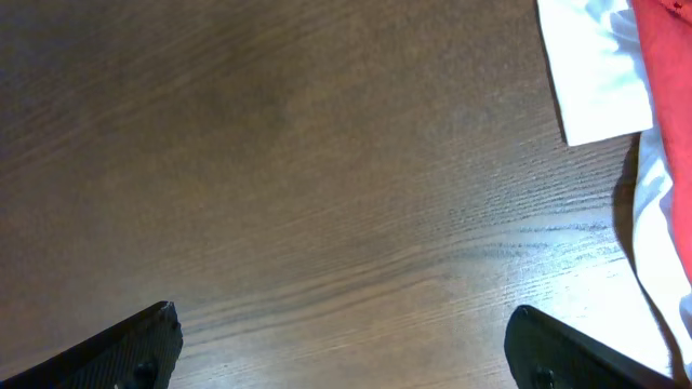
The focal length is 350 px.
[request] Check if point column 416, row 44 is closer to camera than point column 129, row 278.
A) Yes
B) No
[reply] A
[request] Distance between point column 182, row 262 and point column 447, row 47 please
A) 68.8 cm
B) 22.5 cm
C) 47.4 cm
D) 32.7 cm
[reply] B
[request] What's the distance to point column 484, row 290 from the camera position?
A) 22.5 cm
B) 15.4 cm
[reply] A
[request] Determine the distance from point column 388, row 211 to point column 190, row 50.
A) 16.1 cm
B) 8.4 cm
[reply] A
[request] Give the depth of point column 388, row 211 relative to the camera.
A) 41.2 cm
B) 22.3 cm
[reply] B
